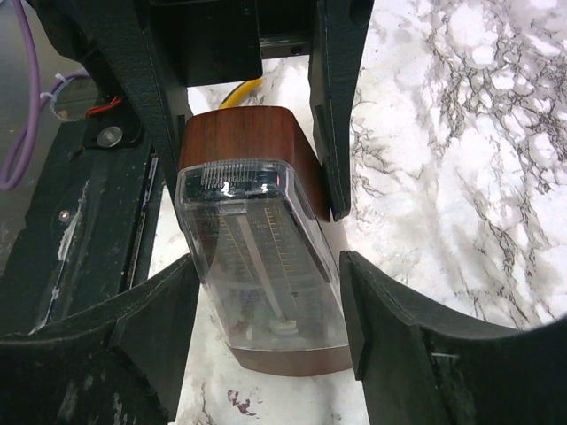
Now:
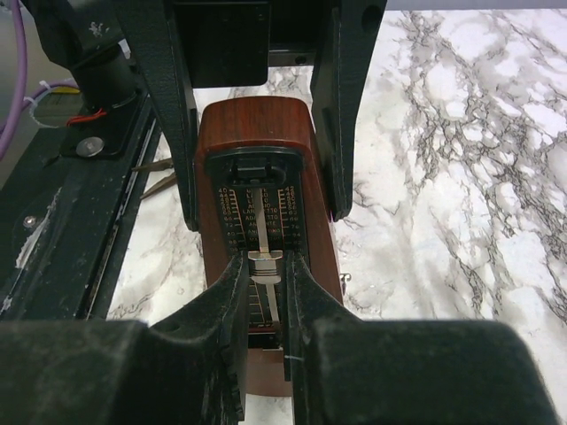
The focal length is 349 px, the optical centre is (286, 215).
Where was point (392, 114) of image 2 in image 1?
[412, 69]
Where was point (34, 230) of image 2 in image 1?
[69, 224]
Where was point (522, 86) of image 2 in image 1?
[561, 18]
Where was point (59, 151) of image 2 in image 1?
[82, 144]
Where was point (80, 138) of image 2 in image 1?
[99, 129]
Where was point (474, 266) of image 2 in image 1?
[505, 228]
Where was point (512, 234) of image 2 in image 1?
[547, 189]
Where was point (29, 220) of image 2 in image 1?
[64, 215]
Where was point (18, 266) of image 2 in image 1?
[59, 258]
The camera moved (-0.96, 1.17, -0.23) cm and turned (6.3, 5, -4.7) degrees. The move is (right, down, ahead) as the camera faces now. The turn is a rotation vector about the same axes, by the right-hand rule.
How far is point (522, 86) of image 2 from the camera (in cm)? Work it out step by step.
Same point in image 1: (561, 18)
Lens distortion: small
Without the rotation = (561, 18) rotated by (-6.3, -5, 4.7) degrees = (515, 95)
Shift in y = 95 - 86 = 9 px, too small to triangulate
Depth ~ 44.2 cm
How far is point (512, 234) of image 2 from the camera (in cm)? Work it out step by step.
Same point in image 1: (547, 189)
Lens distortion: small
Without the rotation = (547, 189) rotated by (-6.3, -5, 4.7) degrees = (502, 247)
Shift in y = 247 - 234 = 13 px
Pixels from centre = 247 - 215 = 32 px
Depth = (focal length * move down - pixels from centre * move ahead) / shift = (349 * 1.17 - 32 * (-0.23)) / 13 = (408.33 - (-7.36)) / 13 = 415.69 / 13 = 32.0 cm
